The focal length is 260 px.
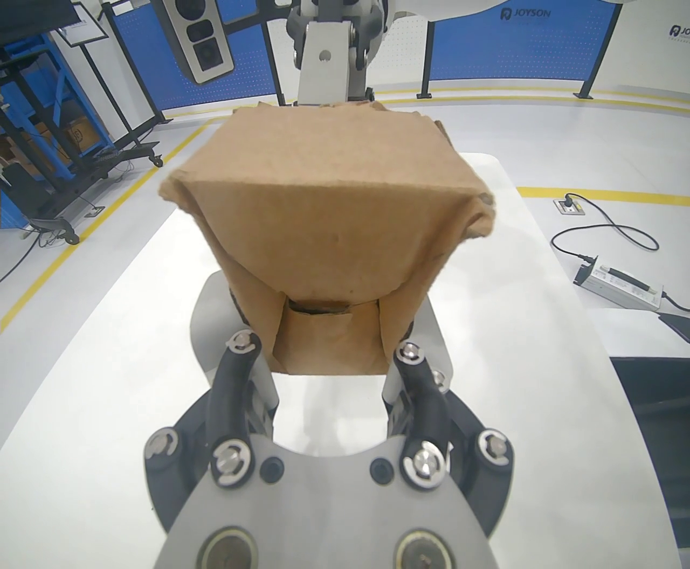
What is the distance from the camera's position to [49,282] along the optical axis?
1.31 metres

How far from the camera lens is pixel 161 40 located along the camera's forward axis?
2272 millimetres

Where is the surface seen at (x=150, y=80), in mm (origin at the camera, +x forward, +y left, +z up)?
(2576, 1928, 2247)

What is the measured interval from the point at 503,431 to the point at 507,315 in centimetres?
12.4

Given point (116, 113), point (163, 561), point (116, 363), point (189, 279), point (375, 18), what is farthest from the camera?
point (116, 113)

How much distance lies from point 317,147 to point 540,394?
0.922 ft

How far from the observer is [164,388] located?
0.25 m

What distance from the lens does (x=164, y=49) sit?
7.673 feet

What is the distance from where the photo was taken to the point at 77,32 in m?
1.63

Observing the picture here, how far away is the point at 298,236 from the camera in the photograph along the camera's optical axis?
0.210 feet

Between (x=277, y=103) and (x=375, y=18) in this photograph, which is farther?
(x=277, y=103)

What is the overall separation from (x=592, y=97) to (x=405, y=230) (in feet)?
11.80

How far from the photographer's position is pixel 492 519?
5.5 centimetres

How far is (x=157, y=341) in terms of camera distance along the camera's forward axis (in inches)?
11.39

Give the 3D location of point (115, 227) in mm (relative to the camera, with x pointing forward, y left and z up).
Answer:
(1572, 1359, 392)

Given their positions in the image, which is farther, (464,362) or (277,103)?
(277,103)

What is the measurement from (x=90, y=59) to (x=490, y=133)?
3296 millimetres

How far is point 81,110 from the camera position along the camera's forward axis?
6.682 feet

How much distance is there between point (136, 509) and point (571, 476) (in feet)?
1.12

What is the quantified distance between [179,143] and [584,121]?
3467 millimetres

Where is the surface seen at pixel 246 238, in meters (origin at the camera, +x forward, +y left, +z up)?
(0.064, 0.021, 0.013)

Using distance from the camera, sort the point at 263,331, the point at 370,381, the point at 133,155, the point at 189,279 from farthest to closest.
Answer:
1. the point at 133,155
2. the point at 189,279
3. the point at 370,381
4. the point at 263,331

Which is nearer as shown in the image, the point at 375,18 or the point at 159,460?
the point at 159,460
